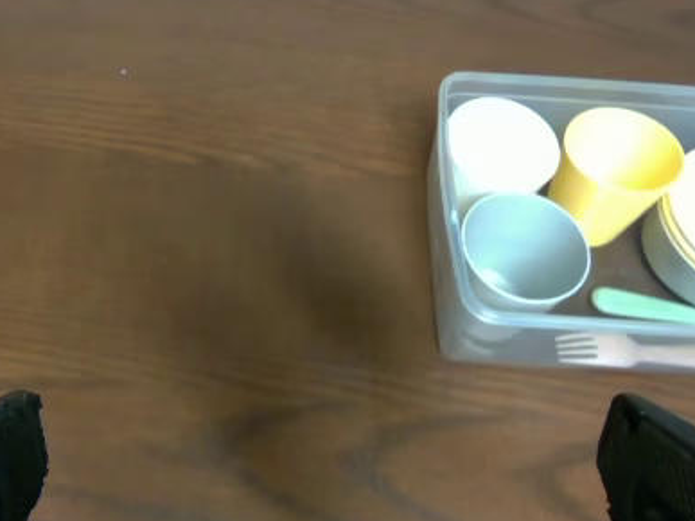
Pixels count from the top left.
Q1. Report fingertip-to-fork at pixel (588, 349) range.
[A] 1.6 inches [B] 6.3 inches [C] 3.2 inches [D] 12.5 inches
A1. [D] 12.5 inches

